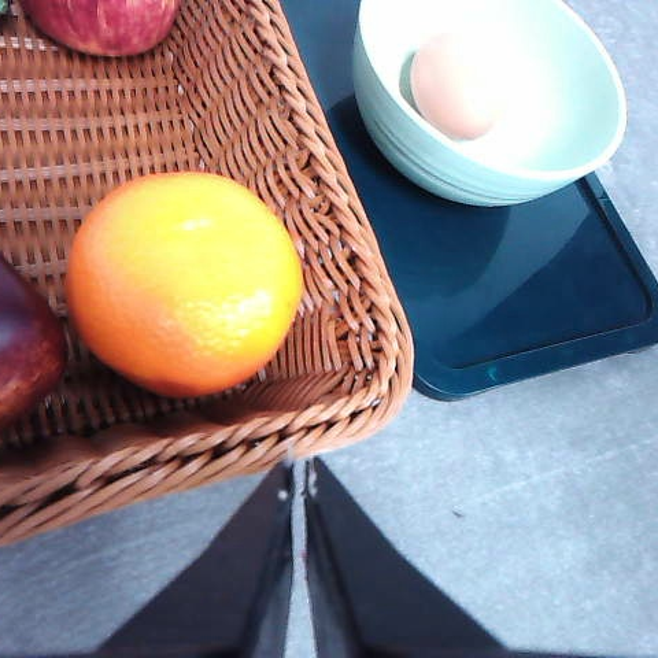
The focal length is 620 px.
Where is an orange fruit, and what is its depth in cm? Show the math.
Position in the image: (185, 277)
Edges: (86, 216), (279, 345)
Apparent span = sqrt((279 - 86)**2 + (345 - 216)**2) = 232 px
Real span ~ 7.4 cm
Depth = focal length * real span / apparent span = 620 * 7.4 / 232 = 19.8 cm
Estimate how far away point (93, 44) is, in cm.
25.8
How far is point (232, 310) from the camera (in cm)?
18.9
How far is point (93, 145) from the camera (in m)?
0.265
